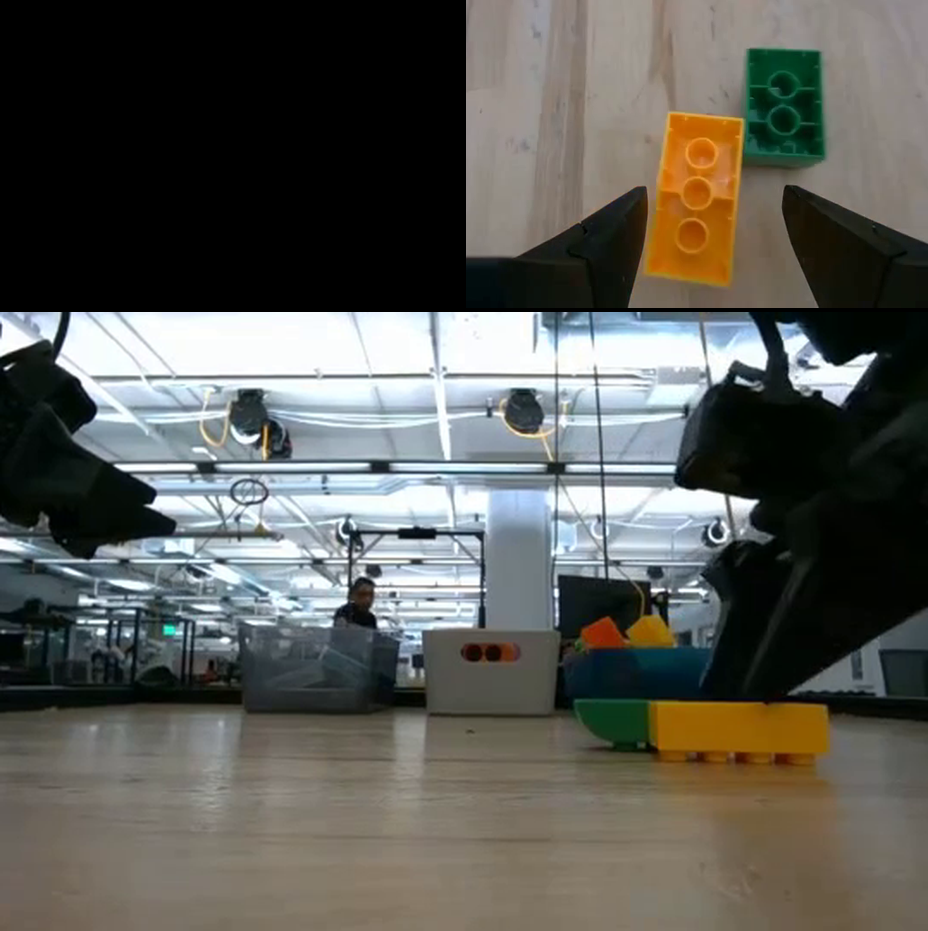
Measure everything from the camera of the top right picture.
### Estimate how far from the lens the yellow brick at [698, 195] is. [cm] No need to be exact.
Maybe 10 cm.

